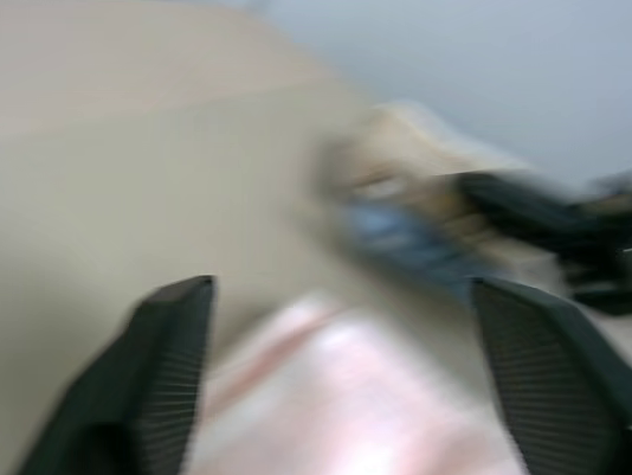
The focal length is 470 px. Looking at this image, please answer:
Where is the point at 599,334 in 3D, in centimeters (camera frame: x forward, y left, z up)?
(7.2, -4.3, -1.5)

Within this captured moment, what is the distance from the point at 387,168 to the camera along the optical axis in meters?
0.339

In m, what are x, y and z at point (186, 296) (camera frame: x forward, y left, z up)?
(0.082, 0.023, -0.011)

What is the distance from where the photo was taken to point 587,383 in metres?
0.066

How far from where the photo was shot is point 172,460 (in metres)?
0.070

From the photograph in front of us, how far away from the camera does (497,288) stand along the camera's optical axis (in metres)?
0.095

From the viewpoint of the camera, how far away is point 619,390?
63mm

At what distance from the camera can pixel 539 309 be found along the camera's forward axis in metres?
0.079

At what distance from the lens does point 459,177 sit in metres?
0.290

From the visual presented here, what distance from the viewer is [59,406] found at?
0.059 meters

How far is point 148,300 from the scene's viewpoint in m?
0.081
